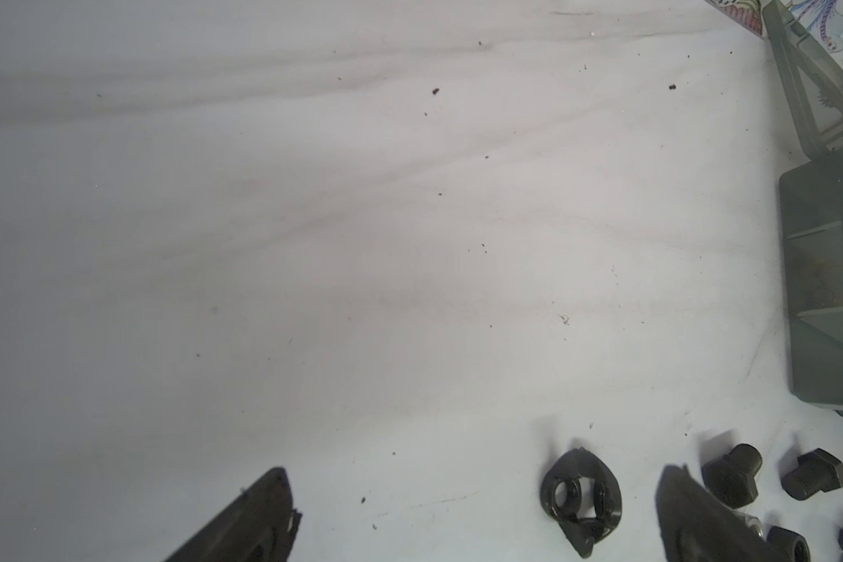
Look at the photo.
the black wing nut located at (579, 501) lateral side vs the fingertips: right
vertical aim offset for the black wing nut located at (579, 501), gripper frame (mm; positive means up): -76
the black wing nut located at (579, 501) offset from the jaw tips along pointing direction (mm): 48
